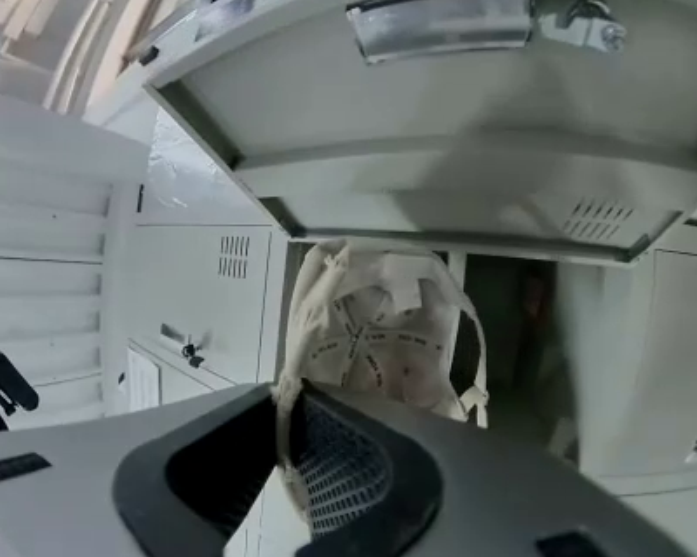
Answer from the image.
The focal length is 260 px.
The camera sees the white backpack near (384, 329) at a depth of 12.5 cm.
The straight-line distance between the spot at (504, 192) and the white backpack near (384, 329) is 15.9 cm.
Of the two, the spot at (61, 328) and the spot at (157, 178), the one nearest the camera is the spot at (157, 178).
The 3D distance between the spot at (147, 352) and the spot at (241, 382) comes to 29.5 cm.
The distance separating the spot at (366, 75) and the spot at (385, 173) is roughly 7.7 cm.
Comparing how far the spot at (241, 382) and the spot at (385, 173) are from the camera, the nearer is the spot at (385, 173).
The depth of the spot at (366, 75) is 13.2 cm.
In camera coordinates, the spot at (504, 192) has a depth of 19.7 cm.
